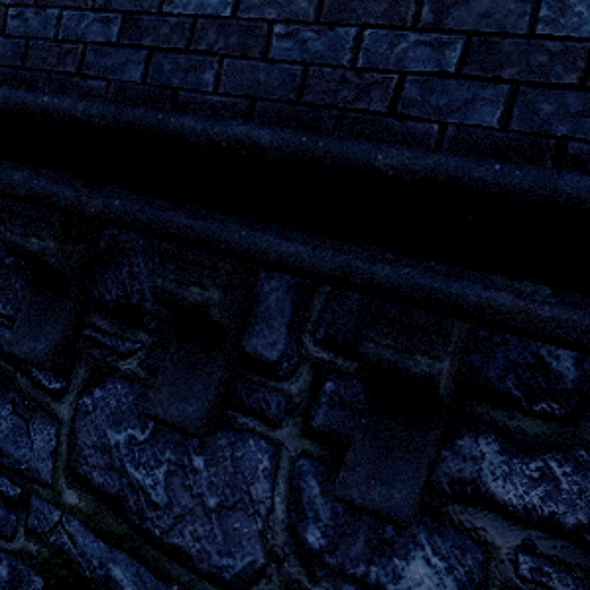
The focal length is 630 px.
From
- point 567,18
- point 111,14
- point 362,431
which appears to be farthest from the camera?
point 111,14

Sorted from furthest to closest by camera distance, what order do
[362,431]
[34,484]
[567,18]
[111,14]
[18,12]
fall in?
[34,484]
[18,12]
[111,14]
[362,431]
[567,18]

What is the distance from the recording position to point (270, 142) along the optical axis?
2324 mm

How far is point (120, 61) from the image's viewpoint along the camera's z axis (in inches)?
107

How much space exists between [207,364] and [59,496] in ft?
4.28

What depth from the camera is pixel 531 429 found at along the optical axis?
243cm

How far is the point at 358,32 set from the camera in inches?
89.1

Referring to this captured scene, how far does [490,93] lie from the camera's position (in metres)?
2.06

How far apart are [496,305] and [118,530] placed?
2.29 m

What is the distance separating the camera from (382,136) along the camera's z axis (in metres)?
2.21

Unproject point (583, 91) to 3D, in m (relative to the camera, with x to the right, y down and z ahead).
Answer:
(0.87, -0.62, 1.95)

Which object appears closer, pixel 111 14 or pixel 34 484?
pixel 111 14

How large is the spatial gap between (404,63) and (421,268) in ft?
2.32

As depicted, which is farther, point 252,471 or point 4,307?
point 4,307

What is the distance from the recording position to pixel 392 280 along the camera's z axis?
224 centimetres

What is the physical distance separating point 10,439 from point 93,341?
33.6 inches

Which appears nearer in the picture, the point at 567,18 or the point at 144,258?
the point at 567,18

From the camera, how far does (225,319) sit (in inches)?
110

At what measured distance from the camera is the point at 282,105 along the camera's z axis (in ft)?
7.81

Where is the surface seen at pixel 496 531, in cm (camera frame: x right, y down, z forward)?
(77, 92, 247)

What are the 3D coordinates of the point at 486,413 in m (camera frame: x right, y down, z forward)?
(0.75, 0.47, 2.50)

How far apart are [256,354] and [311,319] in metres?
0.33

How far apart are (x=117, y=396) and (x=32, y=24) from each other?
1.88m
